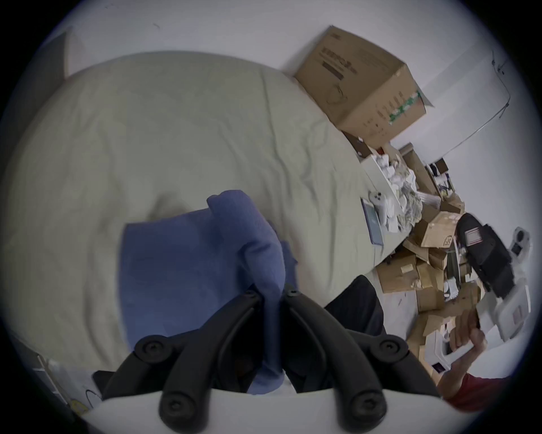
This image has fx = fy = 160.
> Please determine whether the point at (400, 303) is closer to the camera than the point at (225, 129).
No
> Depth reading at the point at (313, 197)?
Its depth is about 14 in.
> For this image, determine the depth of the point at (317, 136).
20 in, roughly.
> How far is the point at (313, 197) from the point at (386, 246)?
Just about 14 in.
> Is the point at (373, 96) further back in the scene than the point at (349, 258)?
Yes
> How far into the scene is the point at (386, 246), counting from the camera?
I'd estimate 18 in.
